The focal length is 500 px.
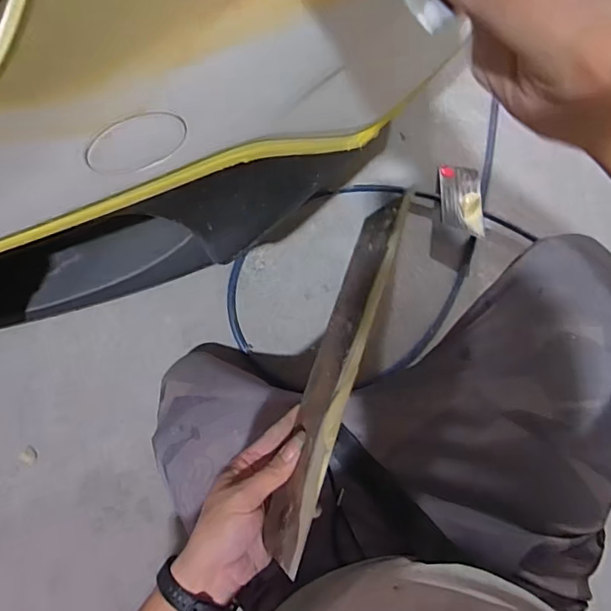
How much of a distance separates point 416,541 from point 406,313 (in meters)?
0.431

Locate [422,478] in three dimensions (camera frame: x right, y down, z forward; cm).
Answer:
(12.1, 18.0, 51.6)

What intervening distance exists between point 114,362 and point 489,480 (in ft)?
1.921

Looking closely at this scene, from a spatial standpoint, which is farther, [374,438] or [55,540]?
[55,540]

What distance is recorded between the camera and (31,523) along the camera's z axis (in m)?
0.763

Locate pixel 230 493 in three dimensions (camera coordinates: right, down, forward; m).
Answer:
(-0.061, 0.154, 0.407)

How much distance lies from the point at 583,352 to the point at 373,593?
0.920 ft

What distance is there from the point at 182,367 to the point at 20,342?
0.272 metres

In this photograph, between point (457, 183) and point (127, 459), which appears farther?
point (457, 183)

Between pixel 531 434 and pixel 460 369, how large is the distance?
89 millimetres

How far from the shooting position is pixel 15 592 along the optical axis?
75.2 centimetres

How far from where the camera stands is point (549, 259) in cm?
47.5

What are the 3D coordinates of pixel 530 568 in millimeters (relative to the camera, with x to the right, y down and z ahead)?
(213, 249, 469)

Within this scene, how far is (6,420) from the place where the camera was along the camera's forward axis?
0.773 metres

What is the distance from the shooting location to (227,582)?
0.405 m

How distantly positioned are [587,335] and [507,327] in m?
0.069

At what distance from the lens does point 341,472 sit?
550 mm

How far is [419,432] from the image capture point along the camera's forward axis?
1.723 ft

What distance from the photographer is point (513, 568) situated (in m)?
0.468

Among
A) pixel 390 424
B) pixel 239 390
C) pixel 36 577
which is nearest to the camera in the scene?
pixel 390 424

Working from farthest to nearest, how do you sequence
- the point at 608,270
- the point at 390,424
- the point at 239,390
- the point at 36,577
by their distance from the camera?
1. the point at 36,577
2. the point at 239,390
3. the point at 390,424
4. the point at 608,270

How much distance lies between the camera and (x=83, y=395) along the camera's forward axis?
789 mm

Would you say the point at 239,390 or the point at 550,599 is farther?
the point at 239,390
